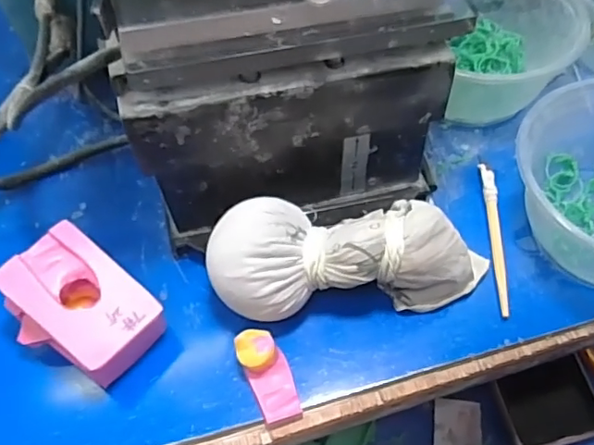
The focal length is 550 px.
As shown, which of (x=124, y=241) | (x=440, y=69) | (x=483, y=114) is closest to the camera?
(x=440, y=69)

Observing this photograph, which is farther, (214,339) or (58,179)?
(58,179)

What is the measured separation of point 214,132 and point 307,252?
73 mm

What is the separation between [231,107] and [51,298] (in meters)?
0.129

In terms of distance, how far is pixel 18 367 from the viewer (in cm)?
29.3

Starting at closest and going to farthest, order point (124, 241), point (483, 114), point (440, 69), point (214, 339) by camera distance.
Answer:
point (440, 69) → point (214, 339) → point (124, 241) → point (483, 114)

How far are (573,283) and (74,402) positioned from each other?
0.280 meters

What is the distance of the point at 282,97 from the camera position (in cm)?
25.5

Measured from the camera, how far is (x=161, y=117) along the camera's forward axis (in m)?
0.249

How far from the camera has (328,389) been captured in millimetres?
277

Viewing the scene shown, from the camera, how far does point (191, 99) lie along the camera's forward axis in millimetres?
249

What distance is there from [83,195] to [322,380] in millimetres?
197

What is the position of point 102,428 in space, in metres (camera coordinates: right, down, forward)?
(-0.095, 0.102, 0.271)

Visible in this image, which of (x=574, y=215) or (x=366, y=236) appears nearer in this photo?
(x=366, y=236)

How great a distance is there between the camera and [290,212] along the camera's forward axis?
0.287 m

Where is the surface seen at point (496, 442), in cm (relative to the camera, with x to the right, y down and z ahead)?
(14.9, 16.4, 38.4)

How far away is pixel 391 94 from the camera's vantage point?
0.271 m

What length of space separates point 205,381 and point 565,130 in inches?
10.36

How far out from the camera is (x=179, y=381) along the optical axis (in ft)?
0.930

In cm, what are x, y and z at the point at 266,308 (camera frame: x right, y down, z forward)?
(-1.5, 4.4, 27.4)

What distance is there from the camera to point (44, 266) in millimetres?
284

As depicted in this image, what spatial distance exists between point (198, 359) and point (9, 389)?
9.5 centimetres

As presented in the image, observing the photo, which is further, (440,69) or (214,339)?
(214,339)
